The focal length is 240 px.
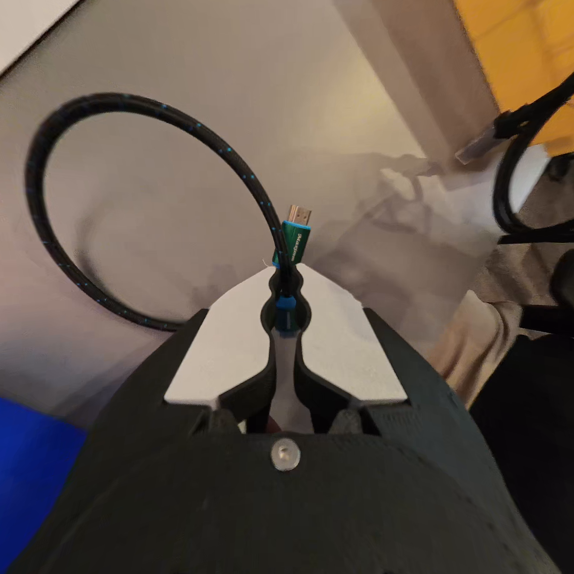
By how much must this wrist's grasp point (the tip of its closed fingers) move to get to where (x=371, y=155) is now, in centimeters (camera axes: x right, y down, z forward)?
(7.9, -11.3, 8.3)

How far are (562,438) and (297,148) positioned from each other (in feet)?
1.276

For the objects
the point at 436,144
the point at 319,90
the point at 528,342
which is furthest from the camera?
the point at 528,342

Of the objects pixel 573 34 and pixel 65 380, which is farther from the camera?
pixel 573 34

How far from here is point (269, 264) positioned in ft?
0.658

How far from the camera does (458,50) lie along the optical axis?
250 mm

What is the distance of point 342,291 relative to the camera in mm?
104

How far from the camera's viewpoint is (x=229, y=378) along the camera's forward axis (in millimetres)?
68

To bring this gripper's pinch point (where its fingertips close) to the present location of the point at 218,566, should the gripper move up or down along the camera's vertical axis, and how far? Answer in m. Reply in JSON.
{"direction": "down", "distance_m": 0.053}

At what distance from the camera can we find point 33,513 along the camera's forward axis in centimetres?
10.2

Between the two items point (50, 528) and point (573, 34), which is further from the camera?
point (573, 34)

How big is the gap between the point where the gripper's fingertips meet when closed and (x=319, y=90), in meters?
0.166

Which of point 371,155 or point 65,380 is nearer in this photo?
point 65,380

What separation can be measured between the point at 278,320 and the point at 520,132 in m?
0.269

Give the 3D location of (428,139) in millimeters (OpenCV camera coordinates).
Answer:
(146, -153, 249)

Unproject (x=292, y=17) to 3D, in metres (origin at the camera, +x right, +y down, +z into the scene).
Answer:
(0.004, -0.208, 0.186)

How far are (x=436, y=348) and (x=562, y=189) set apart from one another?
88.99 inches

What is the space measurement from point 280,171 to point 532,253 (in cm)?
215.9

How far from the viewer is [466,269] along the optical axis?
11.56 inches

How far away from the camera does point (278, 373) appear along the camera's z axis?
0.215 m

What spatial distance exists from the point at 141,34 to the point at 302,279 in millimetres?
190

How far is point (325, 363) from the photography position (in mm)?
72

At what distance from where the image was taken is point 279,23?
0.599ft

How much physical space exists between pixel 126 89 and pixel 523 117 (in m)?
0.306

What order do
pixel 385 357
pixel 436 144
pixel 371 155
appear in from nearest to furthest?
1. pixel 385 357
2. pixel 371 155
3. pixel 436 144

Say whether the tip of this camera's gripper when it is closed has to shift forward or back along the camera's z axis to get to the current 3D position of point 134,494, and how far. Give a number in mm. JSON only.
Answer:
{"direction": "back", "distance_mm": 99}

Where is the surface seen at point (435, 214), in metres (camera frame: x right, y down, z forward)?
(0.163, -0.079, 0.265)
